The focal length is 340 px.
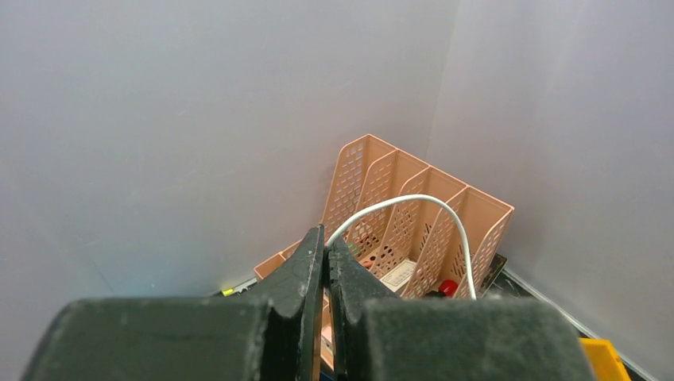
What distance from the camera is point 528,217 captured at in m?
0.73

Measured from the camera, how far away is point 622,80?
0.52 metres

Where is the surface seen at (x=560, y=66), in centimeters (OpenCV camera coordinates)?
(39.5, -21.9, 58.2)

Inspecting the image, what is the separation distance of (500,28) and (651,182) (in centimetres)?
36.7

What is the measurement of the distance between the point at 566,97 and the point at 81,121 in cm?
76.1

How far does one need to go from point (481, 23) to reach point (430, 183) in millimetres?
340

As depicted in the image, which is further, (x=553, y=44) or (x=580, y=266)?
(x=580, y=266)

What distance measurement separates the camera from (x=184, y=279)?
2.276 ft

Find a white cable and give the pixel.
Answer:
(414, 197)

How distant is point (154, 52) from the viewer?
1.530 feet

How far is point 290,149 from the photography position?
678 millimetres

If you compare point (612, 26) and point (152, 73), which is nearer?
point (152, 73)

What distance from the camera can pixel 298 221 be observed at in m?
0.80

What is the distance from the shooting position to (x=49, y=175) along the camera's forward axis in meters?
0.47

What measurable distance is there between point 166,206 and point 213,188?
0.277 ft

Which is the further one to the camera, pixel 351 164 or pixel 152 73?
pixel 351 164

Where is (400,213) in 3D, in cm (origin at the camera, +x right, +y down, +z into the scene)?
(13.0, 3.6, 64.6)

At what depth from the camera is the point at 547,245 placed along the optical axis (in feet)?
2.36
